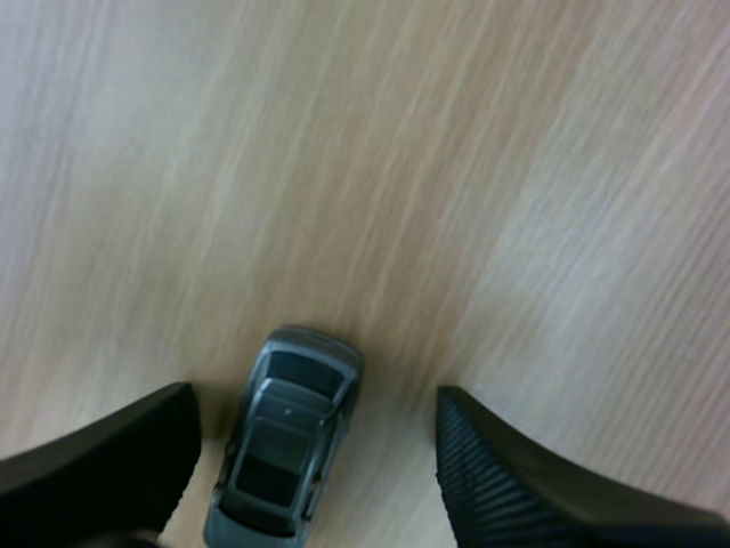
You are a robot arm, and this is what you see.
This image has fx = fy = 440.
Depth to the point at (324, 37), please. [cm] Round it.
9 cm.

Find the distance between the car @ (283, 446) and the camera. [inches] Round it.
4 in.

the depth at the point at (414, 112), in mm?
91 mm.

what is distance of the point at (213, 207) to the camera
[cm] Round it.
10 cm.

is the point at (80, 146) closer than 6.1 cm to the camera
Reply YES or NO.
NO.

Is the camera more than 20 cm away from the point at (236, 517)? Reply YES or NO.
NO.

